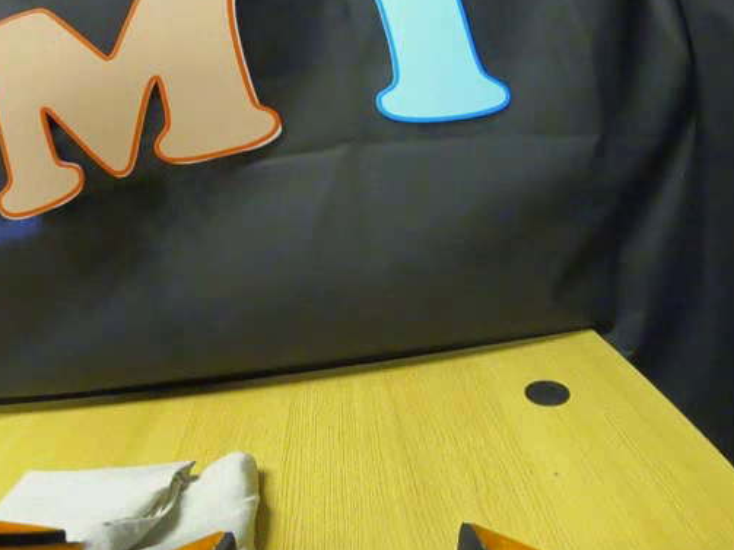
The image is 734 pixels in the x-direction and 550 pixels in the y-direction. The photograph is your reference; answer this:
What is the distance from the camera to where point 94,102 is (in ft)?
1.50

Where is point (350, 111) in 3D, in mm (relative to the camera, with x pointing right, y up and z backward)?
(-16, 220, -523)

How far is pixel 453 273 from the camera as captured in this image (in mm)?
599

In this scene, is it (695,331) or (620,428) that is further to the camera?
(695,331)

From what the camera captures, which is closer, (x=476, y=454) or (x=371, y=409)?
(x=476, y=454)

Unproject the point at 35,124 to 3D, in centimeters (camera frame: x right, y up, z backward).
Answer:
(-39.5, 23.1, -44.4)

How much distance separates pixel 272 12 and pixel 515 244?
0.45 m

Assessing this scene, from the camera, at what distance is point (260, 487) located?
44.0 centimetres

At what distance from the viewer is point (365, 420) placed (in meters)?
0.55

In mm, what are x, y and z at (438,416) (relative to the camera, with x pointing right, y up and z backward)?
(89, -192, -539)

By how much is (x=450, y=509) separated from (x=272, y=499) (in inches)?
7.22

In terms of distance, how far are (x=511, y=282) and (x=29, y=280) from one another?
66.0 cm

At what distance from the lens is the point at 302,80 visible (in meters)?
0.50

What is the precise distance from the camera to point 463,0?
0.49 m

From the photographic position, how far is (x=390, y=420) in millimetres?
541

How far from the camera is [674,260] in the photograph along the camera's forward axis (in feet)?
2.03

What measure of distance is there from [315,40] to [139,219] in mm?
325

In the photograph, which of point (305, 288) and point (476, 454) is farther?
point (305, 288)

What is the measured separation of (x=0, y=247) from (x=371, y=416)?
563mm

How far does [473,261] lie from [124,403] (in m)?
0.57

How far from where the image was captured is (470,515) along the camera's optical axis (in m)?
0.38
